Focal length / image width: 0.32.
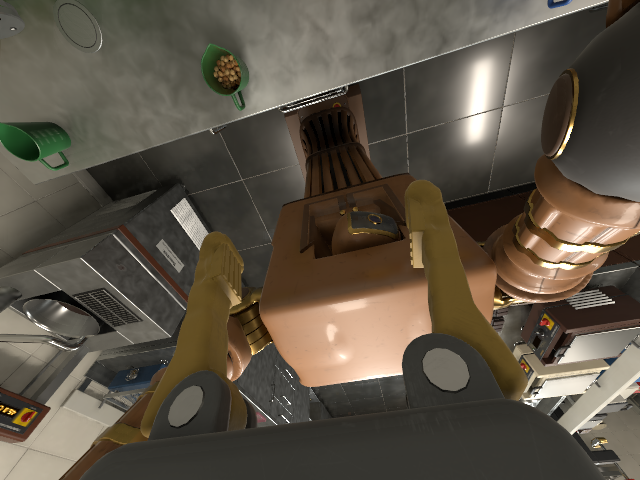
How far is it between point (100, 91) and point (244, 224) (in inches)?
52.30

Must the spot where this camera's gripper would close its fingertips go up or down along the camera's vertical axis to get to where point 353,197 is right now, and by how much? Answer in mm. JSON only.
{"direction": "up", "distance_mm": 83}

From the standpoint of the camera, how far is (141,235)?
4.043ft

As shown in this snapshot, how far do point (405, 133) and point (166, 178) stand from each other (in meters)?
1.737

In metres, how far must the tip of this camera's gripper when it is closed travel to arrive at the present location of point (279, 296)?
0.205

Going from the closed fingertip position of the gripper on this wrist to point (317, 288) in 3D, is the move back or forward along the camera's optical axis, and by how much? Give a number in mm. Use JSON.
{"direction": "forward", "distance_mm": 172}

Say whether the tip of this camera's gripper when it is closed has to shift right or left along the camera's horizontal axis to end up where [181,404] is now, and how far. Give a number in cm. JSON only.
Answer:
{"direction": "left", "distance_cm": 3.4}

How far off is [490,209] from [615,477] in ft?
18.468

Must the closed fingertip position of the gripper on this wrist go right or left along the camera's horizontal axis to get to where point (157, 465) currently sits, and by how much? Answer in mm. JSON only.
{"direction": "left", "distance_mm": 26}

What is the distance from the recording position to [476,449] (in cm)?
3.1

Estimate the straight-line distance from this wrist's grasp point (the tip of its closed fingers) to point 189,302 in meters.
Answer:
0.074

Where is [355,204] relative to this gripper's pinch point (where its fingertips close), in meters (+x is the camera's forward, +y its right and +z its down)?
(0.327, 0.074, -0.064)

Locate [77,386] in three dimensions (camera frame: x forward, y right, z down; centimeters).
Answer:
(133.4, -141.7, 85.6)

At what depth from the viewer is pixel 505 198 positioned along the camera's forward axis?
1695mm

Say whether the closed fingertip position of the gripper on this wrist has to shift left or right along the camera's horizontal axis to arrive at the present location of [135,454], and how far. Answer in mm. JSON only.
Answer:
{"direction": "left", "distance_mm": 33}

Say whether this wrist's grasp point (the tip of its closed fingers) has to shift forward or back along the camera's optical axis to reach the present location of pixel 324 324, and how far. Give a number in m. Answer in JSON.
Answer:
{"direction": "forward", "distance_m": 0.177}

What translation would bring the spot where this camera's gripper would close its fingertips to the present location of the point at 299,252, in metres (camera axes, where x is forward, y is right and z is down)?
(0.249, -0.032, 0.029)

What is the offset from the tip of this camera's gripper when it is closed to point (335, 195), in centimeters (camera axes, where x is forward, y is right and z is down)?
(39.8, 3.8, -9.6)

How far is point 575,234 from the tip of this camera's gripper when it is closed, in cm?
19.1

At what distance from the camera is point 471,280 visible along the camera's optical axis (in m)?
0.272
